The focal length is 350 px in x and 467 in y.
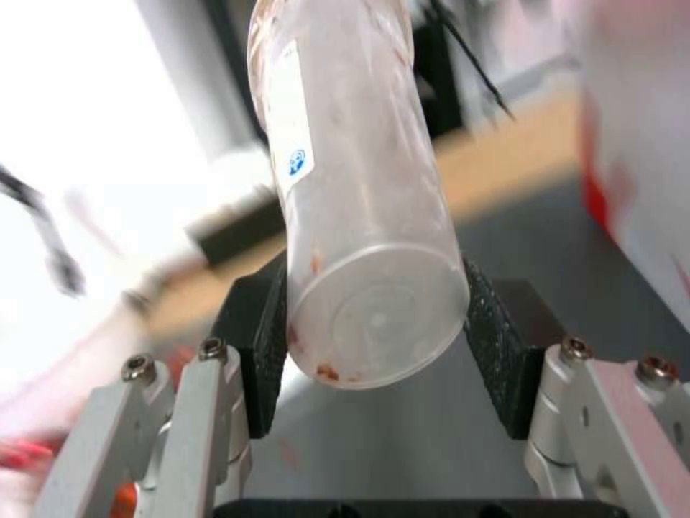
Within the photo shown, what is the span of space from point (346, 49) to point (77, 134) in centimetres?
84.1

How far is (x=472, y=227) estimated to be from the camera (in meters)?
0.374

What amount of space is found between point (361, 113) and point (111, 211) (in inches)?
34.23

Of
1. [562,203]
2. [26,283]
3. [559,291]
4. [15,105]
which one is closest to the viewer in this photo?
[559,291]

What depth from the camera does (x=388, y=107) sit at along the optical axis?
11.2 centimetres

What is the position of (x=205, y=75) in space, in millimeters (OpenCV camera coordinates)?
(-340, -329, 835)

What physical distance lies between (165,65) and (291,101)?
747 millimetres

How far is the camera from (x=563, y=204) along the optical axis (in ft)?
1.078

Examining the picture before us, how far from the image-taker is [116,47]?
0.655m

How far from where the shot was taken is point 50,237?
83.1 centimetres

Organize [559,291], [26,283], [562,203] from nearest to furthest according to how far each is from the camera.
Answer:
[559,291]
[562,203]
[26,283]

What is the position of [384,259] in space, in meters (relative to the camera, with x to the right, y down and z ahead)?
(0.010, 0.001, 0.095)

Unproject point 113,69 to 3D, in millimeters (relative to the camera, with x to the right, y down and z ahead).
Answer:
(-453, -273, 670)

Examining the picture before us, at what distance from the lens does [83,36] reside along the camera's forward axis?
65.1 cm

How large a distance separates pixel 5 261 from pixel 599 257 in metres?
1.225

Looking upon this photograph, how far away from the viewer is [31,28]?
0.652 meters

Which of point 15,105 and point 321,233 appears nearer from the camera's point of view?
point 321,233

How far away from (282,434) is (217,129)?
700 mm

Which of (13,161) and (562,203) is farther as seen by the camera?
(13,161)

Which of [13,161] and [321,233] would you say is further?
[13,161]

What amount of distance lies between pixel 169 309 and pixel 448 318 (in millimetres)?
616

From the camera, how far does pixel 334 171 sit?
0.345 feet

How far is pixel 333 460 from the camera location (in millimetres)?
254
